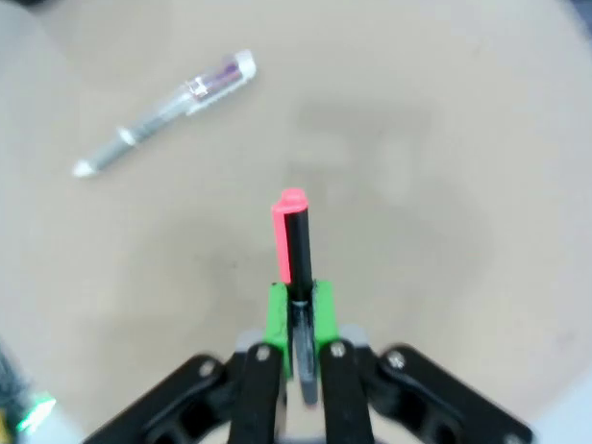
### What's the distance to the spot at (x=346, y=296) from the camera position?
Close to 0.227 meters.

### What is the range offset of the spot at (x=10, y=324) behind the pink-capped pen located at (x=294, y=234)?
Around 0.130 meters deeper.

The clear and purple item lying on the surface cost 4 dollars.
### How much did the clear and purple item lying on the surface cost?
It cost 4 dollars.

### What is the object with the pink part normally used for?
Writing

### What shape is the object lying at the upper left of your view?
It is long, thin and roughly cylindrical.

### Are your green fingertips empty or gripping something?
Gripping something

